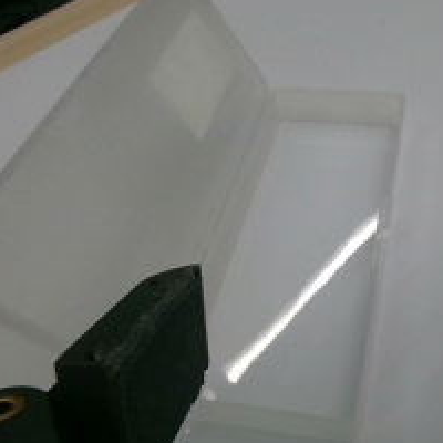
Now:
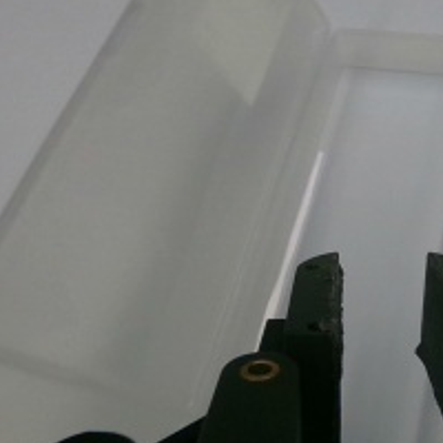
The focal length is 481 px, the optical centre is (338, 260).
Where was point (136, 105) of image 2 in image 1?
[409, 47]
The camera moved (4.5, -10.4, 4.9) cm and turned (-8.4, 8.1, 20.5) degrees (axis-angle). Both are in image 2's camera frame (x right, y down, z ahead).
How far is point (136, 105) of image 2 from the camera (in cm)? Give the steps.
In image 1: (409, 47)
Lens distortion: small
Without the rotation = (409, 47) rotated by (8.4, -8.1, -20.5) degrees = (246, -43)
Parallax in y = -43 - 105 = -148 px
Pixels from centre = -43 - 260 = -303 px
Depth = (focal length · move down - pixels from centre · move ahead) / parallax = (481 · (-10.4) - (-303) · 4.9) / (-148) = (-5002.4 - (-1484.7)) / (-148) = -3517.7 / (-148) = 23.8 cm
